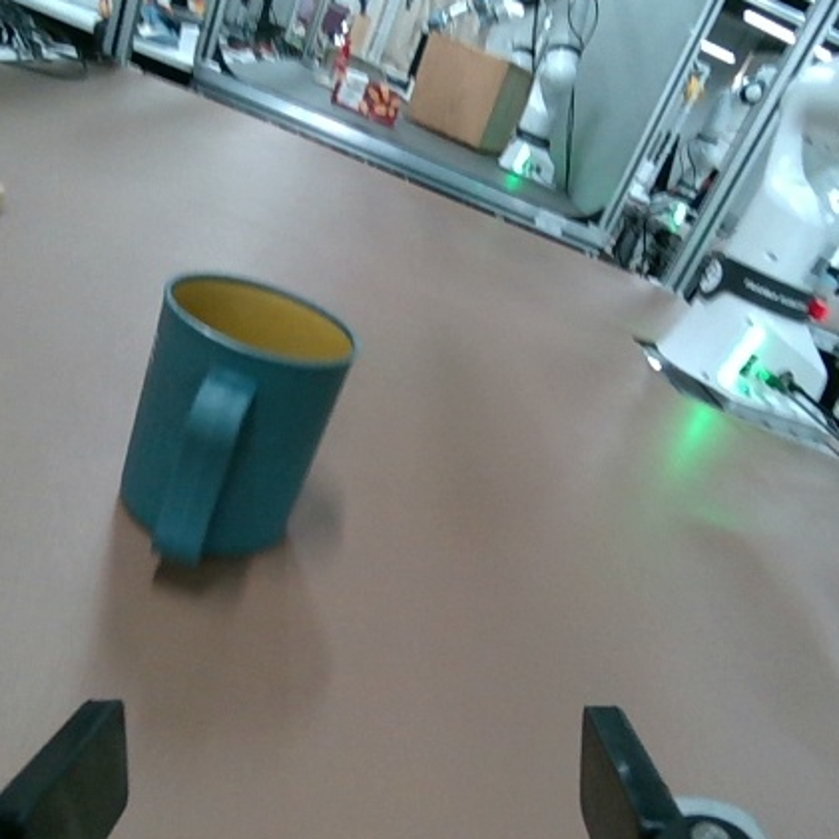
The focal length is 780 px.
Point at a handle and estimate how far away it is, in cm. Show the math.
Location: (214, 419)
Edges: (170, 559), (230, 373)
Apparent size = √((230 − 170)² + (559 − 373)²) = 195 px
True size ≈ 7.4 cm
Distance = focal length × true size / apparent size = 780 × 7.4 / 195 = 29.6 cm
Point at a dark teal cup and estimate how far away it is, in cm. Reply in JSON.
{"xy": [250, 363], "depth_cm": 28.0}
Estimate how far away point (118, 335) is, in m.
0.46
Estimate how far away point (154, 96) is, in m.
1.28
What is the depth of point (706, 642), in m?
0.41
